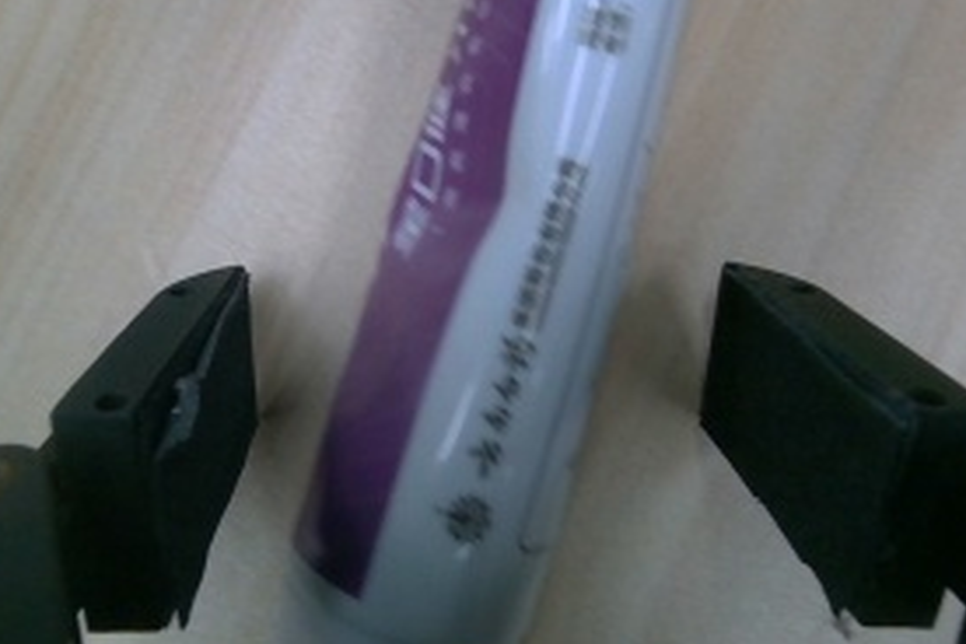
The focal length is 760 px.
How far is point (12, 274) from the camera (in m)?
0.113
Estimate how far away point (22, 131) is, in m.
0.114
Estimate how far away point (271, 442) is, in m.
0.112
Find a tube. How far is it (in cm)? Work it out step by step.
Position in the image: (509, 285)
Edges: (385, 239), (614, 304)
Size in the image = sqrt((614 - 385)**2 + (304 - 239)**2) = 238 px
Actual size ~ 2.7 cm
Distance = focal length * actual size / size in the image = 760 * 2.7 / 238 = 8.6 cm
